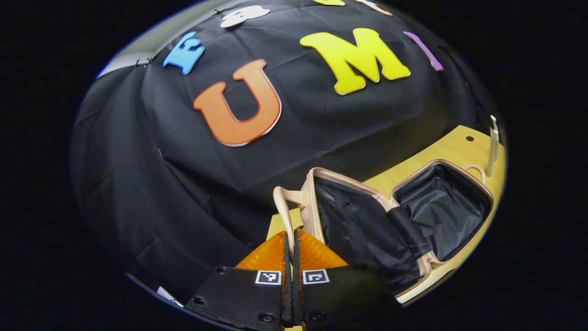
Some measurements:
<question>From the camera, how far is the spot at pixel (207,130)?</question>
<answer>42.1 centimeters</answer>
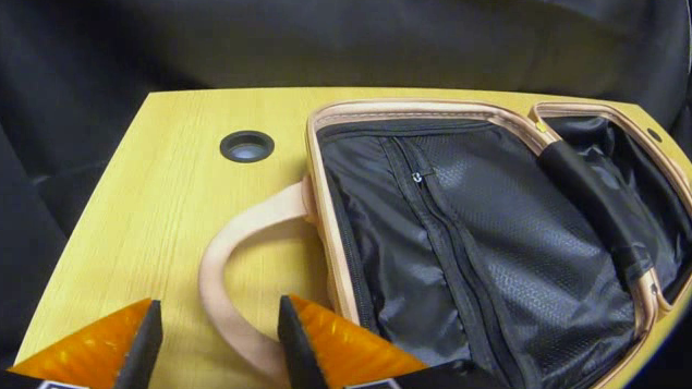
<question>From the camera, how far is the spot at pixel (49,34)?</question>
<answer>25.1 centimeters</answer>
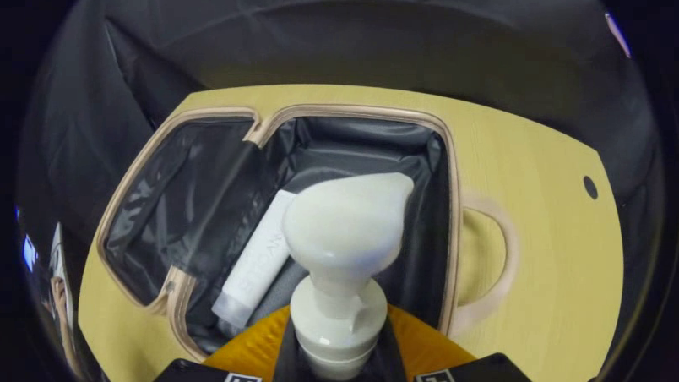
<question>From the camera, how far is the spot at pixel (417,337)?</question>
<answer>9.6 centimeters</answer>
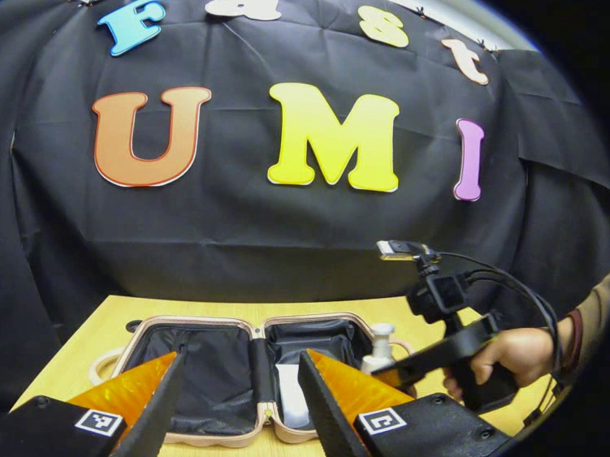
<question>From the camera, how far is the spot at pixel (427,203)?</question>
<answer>65.7 centimeters</answer>
